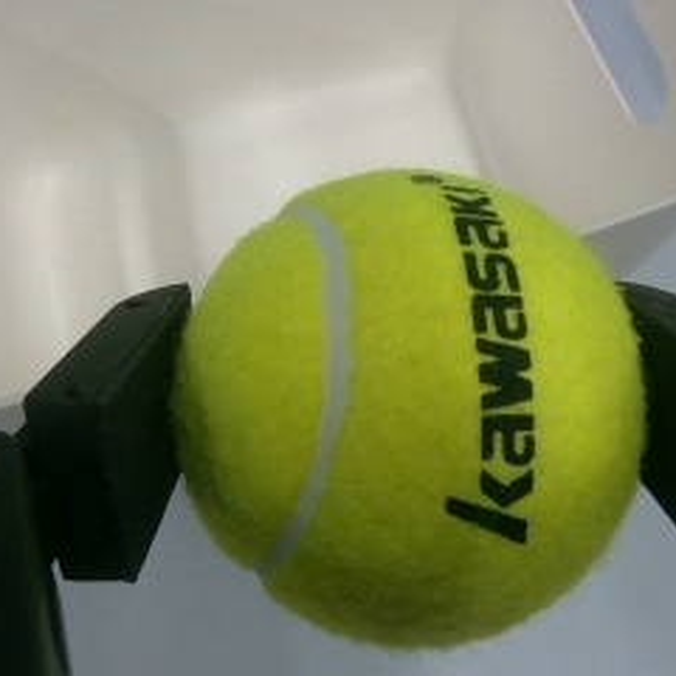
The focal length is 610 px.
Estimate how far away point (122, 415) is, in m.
0.073
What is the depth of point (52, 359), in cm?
26.7
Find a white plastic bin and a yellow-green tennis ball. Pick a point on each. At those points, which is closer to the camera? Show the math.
White plastic bin: pixel (102, 130), depth ≈ 29.5 cm
Yellow-green tennis ball: pixel (409, 395), depth ≈ 7.0 cm
Compare the depths: 7.0 < 29.5
Closer to the camera: yellow-green tennis ball
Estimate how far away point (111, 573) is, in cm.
7.7
